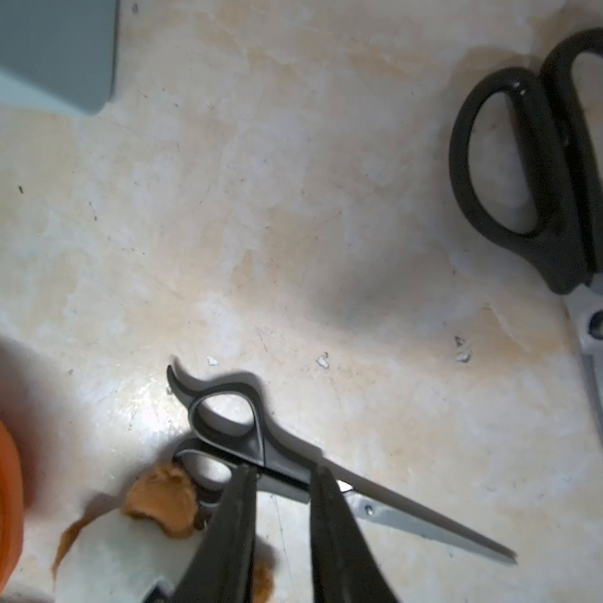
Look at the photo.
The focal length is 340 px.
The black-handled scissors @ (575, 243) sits 0.129 m from the gripper's fingertips.
